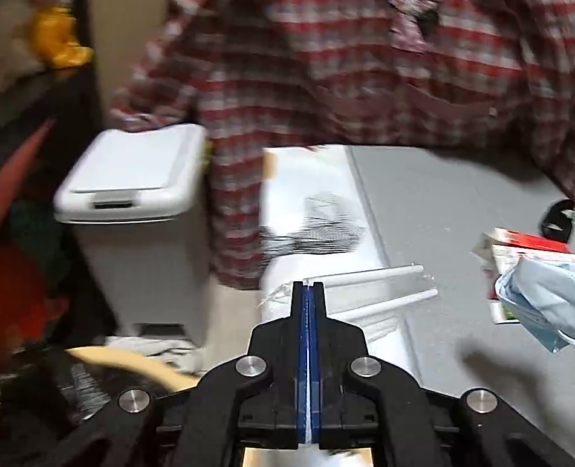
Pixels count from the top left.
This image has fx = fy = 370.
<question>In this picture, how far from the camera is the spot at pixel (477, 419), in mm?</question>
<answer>The depth is 59 millimeters.</answer>
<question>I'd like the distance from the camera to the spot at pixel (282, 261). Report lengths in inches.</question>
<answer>It's roughly 16.0 inches from the lens.</answer>
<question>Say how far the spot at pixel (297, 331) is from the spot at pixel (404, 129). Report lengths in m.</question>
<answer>About 0.585 meters apart.</answer>
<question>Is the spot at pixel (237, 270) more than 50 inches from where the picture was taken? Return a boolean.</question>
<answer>false</answer>
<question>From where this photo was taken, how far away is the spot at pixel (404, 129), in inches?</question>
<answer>Close to 23.9 inches.</answer>
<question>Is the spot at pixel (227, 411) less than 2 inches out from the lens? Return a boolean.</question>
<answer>false</answer>
